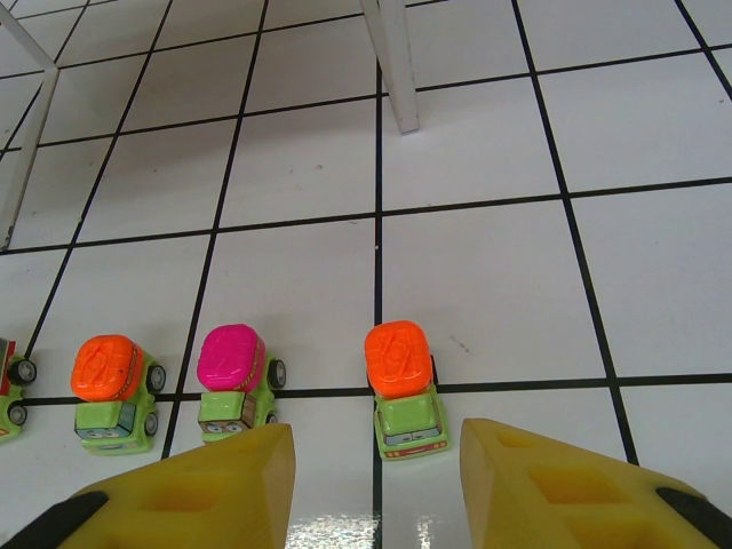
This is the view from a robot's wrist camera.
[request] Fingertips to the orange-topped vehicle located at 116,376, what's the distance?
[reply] About 151 mm.
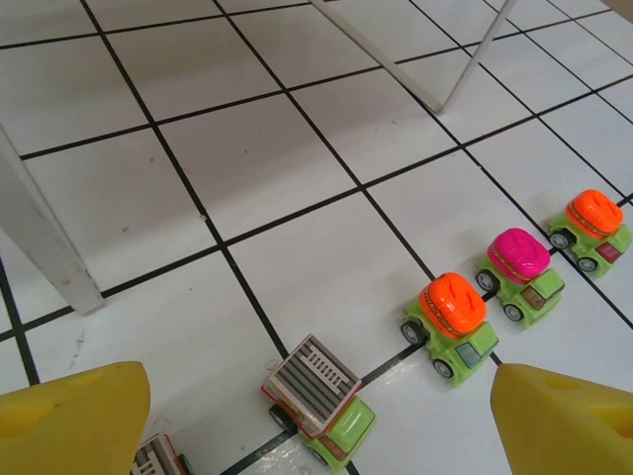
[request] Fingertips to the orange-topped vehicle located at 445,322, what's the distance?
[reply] About 111 mm.
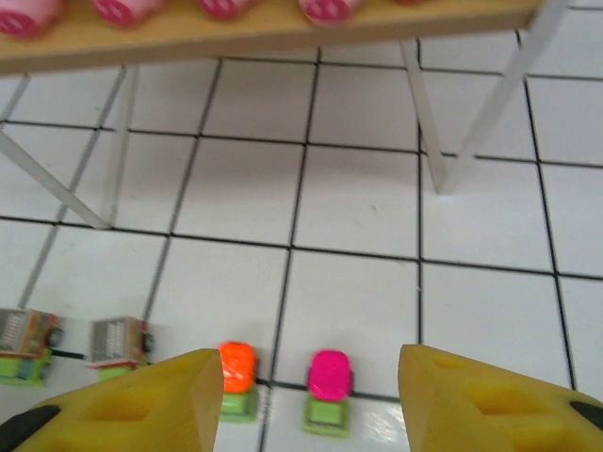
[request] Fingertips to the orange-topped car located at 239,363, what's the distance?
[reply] About 147 mm.
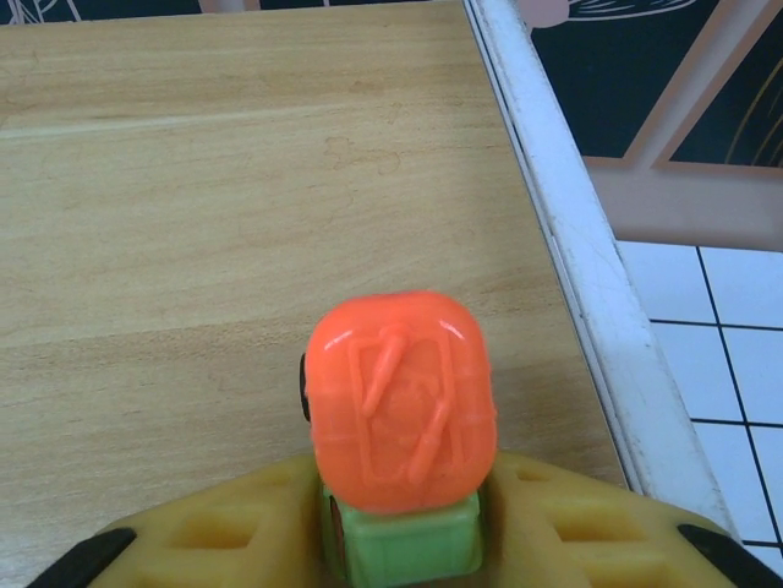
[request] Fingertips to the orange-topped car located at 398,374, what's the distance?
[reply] About 36 mm.
